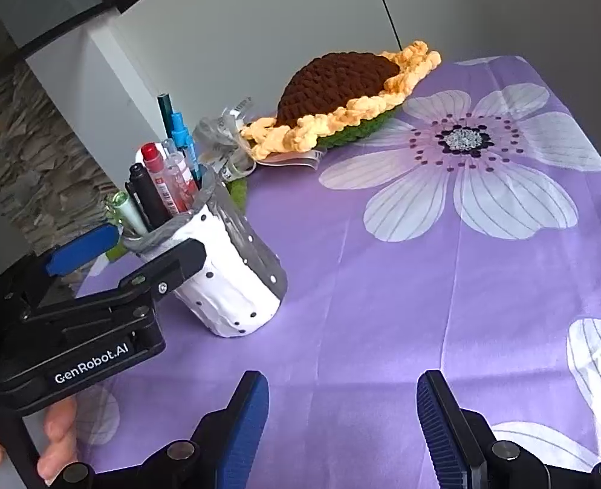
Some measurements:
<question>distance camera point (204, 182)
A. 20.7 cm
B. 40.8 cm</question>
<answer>A.</answer>
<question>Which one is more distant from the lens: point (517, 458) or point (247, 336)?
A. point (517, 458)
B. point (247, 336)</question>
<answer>B.</answer>
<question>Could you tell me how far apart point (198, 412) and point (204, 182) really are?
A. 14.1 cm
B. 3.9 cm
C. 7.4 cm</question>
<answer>A.</answer>
